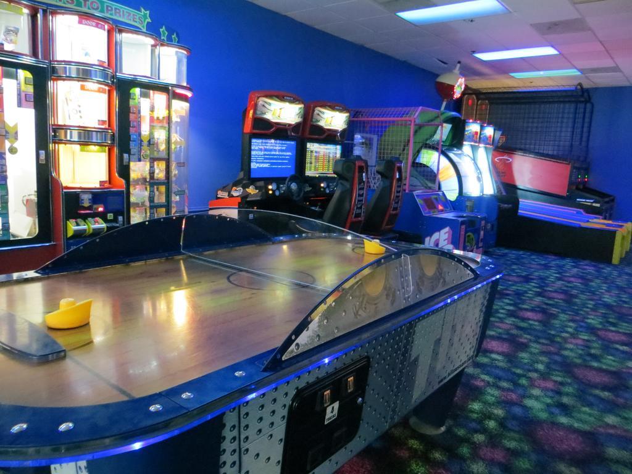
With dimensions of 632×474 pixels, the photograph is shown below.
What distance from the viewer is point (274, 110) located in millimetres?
4660

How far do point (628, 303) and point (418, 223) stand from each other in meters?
2.26

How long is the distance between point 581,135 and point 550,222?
3417 mm

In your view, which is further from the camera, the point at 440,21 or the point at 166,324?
the point at 440,21

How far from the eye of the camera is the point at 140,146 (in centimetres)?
366

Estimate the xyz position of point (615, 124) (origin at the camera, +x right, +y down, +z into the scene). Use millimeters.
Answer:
(5631, -2105, 8836)

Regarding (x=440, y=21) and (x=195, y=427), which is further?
(x=440, y=21)

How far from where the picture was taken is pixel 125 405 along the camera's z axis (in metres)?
0.74

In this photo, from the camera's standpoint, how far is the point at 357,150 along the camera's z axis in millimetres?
6305

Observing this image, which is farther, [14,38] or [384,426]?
[14,38]

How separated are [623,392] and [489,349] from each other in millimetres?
764

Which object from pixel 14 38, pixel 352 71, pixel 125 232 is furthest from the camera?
pixel 352 71

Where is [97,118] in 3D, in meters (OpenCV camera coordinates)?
(-1.57, -0.86, 3.38)

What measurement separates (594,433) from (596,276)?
12.7ft

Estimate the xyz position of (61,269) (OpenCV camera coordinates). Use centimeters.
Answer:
(-81, 10, 150)

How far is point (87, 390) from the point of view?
81cm

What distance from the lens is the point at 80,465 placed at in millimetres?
656

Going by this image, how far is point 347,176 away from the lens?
451cm

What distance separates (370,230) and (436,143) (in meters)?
2.01

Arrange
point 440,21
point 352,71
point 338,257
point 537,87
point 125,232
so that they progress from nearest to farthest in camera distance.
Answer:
1. point 125,232
2. point 338,257
3. point 440,21
4. point 352,71
5. point 537,87

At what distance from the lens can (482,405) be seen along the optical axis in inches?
92.7

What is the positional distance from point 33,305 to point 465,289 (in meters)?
1.29

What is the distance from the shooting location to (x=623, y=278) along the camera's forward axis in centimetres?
538
